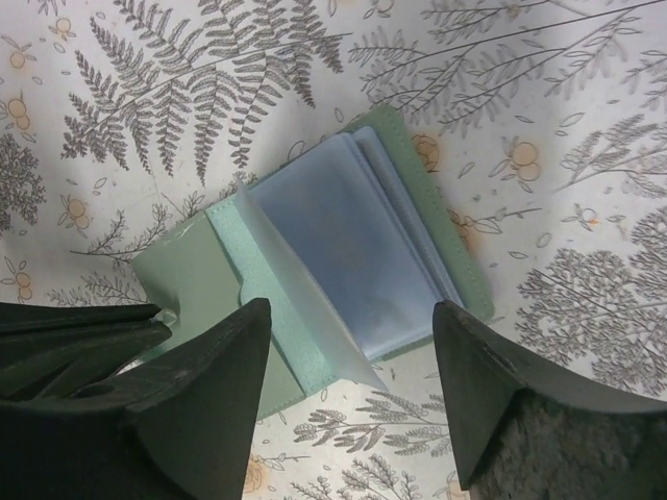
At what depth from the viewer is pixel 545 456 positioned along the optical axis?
0.197ft

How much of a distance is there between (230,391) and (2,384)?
144mm

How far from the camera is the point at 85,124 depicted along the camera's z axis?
0.773ft

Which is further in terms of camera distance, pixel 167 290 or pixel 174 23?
pixel 167 290

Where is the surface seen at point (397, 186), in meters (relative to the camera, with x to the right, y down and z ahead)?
(0.028, -0.027, 0.196)

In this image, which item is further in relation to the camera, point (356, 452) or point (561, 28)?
point (356, 452)

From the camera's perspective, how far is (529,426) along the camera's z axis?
65mm

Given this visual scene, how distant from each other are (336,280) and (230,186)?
0.070 m

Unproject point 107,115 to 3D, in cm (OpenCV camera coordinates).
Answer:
(-11.3, -6.8, 23.1)

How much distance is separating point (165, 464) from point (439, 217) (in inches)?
6.09

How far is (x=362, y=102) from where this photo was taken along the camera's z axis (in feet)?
0.649

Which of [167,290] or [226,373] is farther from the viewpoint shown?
[167,290]

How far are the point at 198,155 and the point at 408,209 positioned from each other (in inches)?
4.17

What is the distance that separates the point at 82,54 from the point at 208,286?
13.1 cm

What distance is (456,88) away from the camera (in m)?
0.187

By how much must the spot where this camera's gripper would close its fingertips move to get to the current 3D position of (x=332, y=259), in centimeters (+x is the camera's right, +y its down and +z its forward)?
(-0.6, -1.6, 5.4)

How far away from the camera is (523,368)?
0.086m

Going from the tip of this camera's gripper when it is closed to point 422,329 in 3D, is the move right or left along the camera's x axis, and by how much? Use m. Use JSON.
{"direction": "right", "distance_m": 0.035}

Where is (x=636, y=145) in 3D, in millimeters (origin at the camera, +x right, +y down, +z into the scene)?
(121, -42, 173)

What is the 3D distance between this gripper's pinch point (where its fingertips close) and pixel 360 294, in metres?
0.056

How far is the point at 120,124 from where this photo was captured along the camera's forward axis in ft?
0.757

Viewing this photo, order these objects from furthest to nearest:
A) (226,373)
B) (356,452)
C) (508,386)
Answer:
1. (356,452)
2. (226,373)
3. (508,386)

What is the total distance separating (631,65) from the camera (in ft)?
0.553

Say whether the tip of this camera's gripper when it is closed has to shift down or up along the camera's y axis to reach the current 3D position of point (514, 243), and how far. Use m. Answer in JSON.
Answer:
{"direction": "up", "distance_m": 0.023}

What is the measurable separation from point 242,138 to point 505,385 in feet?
0.571

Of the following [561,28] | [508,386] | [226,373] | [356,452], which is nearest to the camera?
[508,386]

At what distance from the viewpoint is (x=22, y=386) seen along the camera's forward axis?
19.5 centimetres
